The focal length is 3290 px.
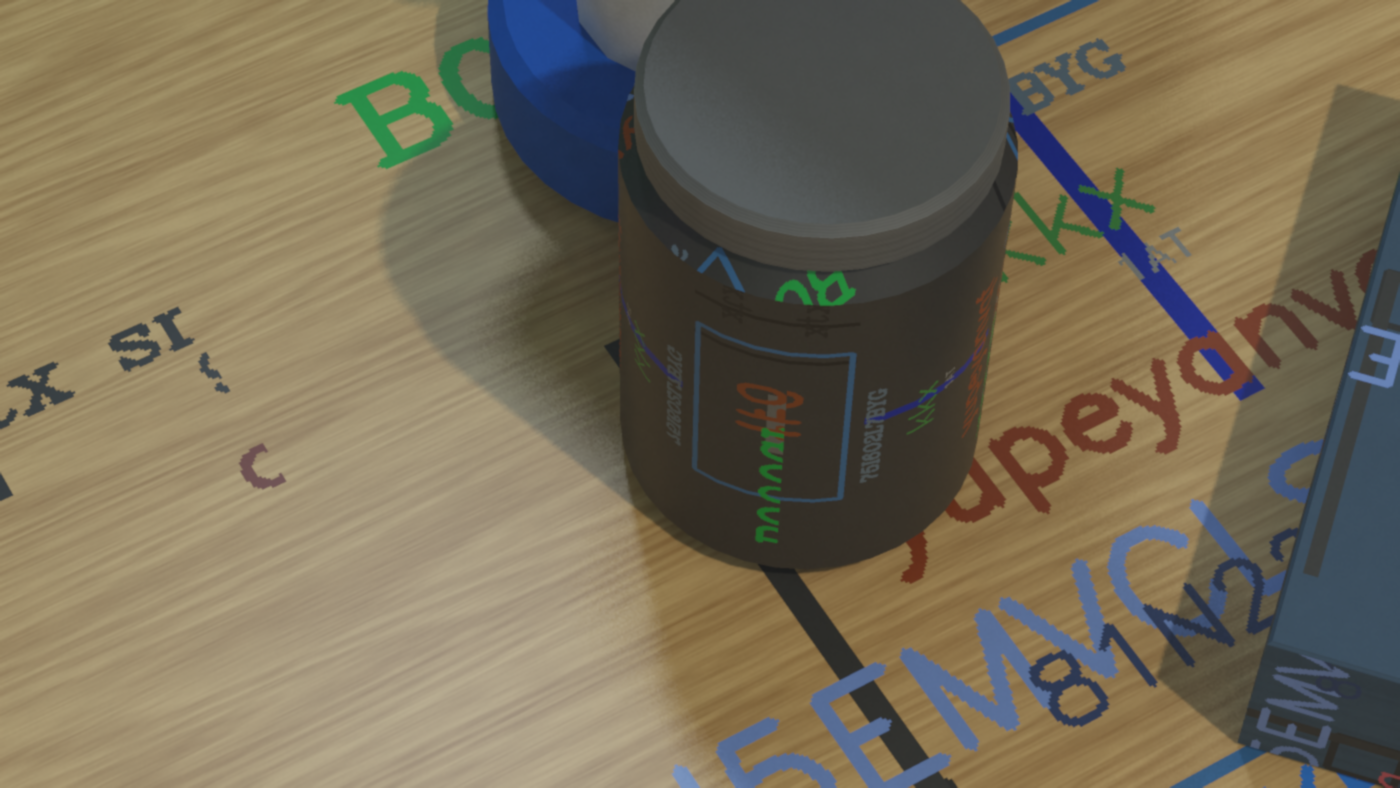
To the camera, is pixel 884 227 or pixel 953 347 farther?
pixel 953 347

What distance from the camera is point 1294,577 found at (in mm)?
709

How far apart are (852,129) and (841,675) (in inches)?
5.45

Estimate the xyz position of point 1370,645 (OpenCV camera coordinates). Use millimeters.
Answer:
(142, 53, 699)

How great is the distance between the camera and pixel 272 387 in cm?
78.7

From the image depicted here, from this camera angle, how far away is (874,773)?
0.730 meters

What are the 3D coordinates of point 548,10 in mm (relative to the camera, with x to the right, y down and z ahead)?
(-37, -95, 811)

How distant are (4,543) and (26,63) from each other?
0.146 metres

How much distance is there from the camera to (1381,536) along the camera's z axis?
715 millimetres

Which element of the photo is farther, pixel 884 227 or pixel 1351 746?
pixel 1351 746

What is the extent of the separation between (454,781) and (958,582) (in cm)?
12.5

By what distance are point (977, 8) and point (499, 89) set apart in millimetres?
132

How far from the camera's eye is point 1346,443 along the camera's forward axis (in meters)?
0.729

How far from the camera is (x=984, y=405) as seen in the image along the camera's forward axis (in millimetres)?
788

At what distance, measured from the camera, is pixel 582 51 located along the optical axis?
804 mm

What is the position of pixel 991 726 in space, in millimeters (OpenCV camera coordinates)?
(65, 74, 737)

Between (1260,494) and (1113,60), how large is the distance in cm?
13.6

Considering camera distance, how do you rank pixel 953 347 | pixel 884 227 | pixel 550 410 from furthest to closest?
pixel 550 410 > pixel 953 347 > pixel 884 227

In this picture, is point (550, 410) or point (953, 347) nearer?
point (953, 347)

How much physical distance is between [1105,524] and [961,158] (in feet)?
0.442

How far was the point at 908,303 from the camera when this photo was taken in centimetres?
67.7

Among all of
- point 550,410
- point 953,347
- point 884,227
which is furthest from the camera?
point 550,410

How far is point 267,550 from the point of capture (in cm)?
76.1
